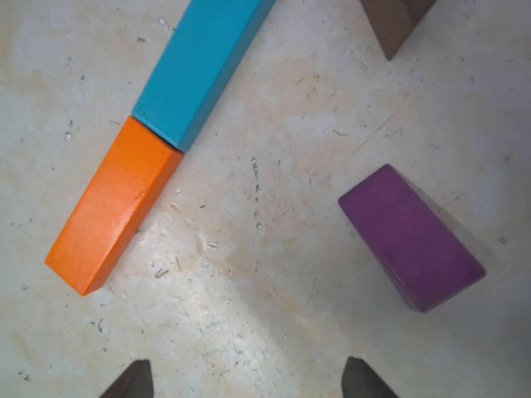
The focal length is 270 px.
Calculate the end-effector-frame translation, excluding approach, that aligns the gripper with the gripped purple wedge at <429, 264>.
right by 0.075 m and up by 0.018 m

Would a 0.017 m advance of the TCP along its approach vector fall short of the gripped purple wedge at <429, 264>? Return a boolean.
true

